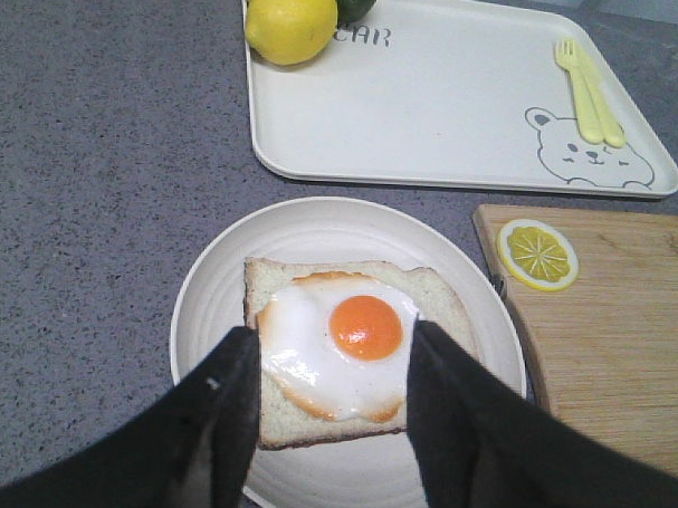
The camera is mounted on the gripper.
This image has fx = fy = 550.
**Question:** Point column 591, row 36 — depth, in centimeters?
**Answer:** 62.5

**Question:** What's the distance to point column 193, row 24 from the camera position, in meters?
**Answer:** 0.469

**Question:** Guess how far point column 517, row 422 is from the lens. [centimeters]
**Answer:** 7.8

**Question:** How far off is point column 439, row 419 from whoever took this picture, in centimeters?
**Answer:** 9.8

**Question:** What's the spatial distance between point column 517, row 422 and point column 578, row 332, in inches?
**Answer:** 12.1

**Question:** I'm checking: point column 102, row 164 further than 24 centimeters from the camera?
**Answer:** Yes.

